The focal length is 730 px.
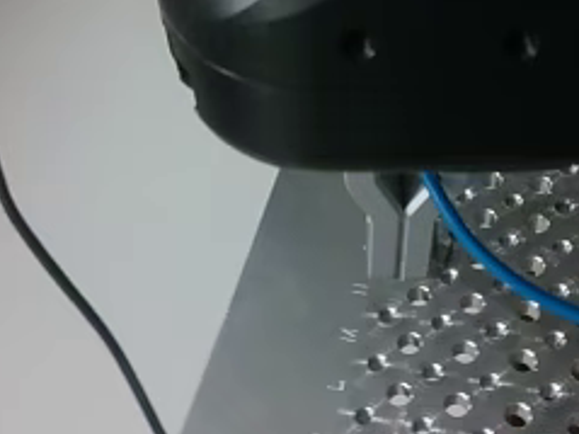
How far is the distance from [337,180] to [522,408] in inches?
4.88

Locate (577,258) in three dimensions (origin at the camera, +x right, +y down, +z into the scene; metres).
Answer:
(0.109, 0.016, 0.271)

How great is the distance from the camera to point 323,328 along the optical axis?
274mm

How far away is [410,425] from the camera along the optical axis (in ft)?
0.80

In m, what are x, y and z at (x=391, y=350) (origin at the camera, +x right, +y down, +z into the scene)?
(0.037, 0.048, 0.263)

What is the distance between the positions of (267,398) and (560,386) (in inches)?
3.99

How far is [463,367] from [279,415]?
0.218 feet

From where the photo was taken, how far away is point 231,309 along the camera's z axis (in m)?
0.29

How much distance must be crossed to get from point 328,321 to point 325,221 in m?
0.05

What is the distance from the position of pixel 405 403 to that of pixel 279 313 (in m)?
0.06

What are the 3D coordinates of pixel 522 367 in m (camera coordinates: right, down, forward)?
(0.082, 0.053, 0.256)

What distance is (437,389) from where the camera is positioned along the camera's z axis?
9.87 inches

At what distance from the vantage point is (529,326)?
25.8 centimetres

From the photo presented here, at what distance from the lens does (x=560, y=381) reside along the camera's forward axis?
244mm

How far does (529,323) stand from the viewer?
0.26 m

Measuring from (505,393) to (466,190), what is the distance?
0.09 m

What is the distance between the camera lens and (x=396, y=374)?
257 mm

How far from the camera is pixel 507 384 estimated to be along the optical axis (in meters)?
0.25
